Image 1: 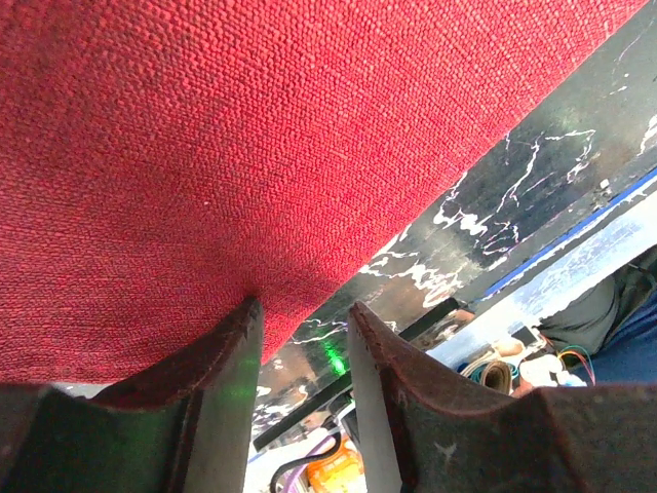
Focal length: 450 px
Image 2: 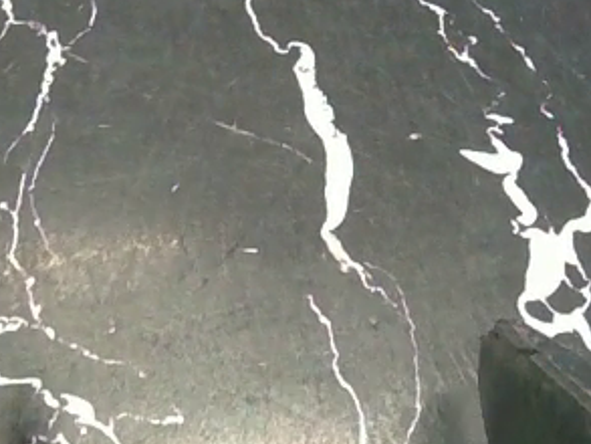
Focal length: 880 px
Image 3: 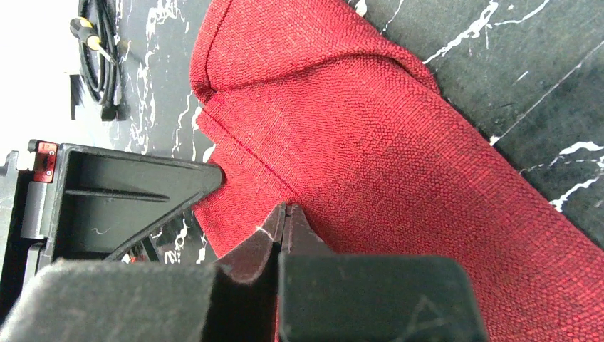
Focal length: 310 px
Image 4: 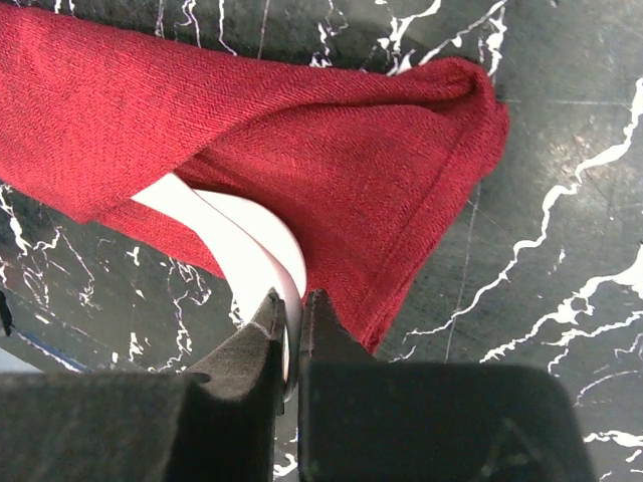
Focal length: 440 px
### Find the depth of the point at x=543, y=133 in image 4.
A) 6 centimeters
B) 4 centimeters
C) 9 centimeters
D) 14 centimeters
D) 14 centimeters

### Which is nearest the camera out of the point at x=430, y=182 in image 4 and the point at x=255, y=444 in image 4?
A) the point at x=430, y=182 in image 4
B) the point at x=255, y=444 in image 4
B) the point at x=255, y=444 in image 4

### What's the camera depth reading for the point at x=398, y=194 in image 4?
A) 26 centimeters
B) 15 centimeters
B) 15 centimeters

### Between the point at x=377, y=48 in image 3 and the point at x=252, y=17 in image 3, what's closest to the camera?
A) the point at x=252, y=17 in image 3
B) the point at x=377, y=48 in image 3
B) the point at x=377, y=48 in image 3

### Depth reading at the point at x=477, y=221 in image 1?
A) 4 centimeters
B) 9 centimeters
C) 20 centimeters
C) 20 centimeters

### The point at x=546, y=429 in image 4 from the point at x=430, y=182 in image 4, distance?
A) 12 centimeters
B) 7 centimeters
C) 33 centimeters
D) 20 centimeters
A) 12 centimeters

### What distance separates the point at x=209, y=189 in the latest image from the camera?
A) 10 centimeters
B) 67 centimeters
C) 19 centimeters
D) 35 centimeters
C) 19 centimeters

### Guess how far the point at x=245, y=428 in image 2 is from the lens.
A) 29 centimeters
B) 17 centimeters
B) 17 centimeters

